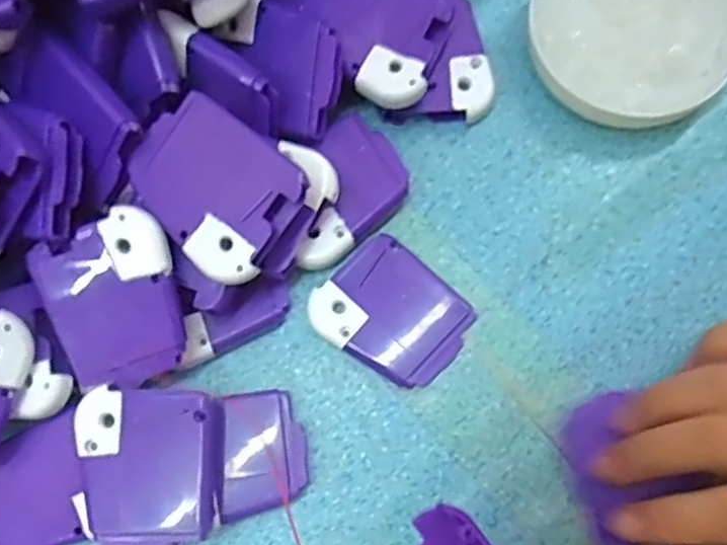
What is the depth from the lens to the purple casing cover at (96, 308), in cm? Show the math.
Edges: (85, 225), (152, 379)
Actual size across the line of sight ≈ 6.4 cm
Size in pixels = √((152 - 85)² + (379 - 225)²) = 168 px
Focal length ≈ 650 px
Depth = focal length × actual size / size in pixels = 650 × 6.4 / 168 = 24.8 cm
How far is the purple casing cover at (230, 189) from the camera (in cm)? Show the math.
Edges: (156, 120), (288, 263)
Actual size across the line of sight ≈ 7.3 cm
Size in pixels = √((288 - 156)² + (263 - 120)²) = 195 px
Depth = focal length × actual size / size in pixels = 650 × 7.3 / 195 = 24.3 cm
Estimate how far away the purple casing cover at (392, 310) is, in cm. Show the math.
Edges: (338, 267), (448, 366)
Actual size across the line of sight ≈ 6.3 cm
Size in pixels = √((448 - 338)² + (366 - 267)²) = 148 px
Depth = focal length × actual size / size in pixels = 650 × 6.3 / 148 = 27.7 cm
